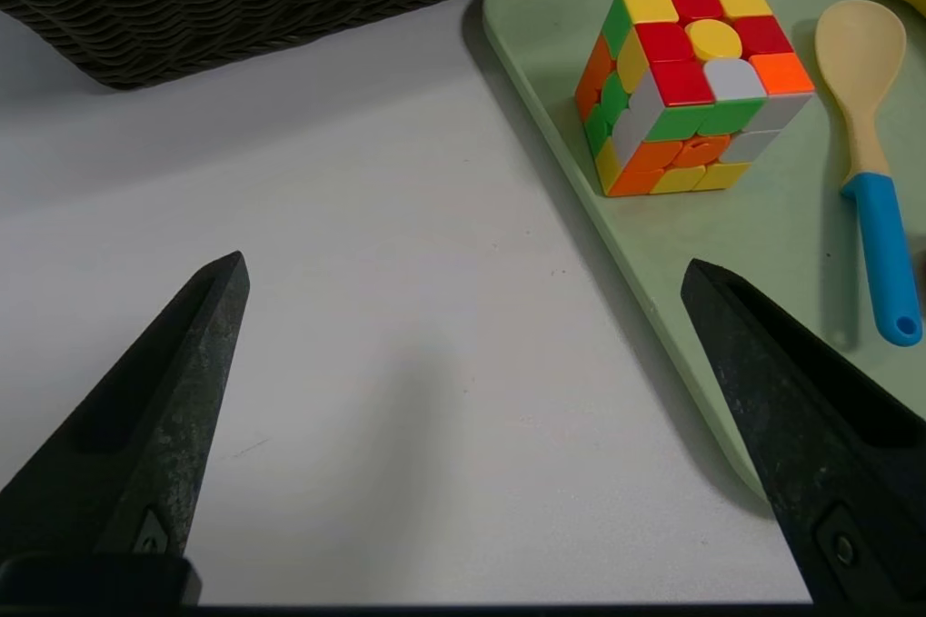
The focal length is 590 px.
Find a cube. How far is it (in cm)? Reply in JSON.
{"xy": [695, 86], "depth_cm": 19.3}
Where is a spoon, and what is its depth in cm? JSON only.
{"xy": [861, 38], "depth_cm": 27.2}
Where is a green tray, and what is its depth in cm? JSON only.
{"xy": [771, 227], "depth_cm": 23.8}
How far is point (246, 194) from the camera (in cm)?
23.6
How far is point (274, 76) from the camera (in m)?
0.261
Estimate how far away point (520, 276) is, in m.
0.226
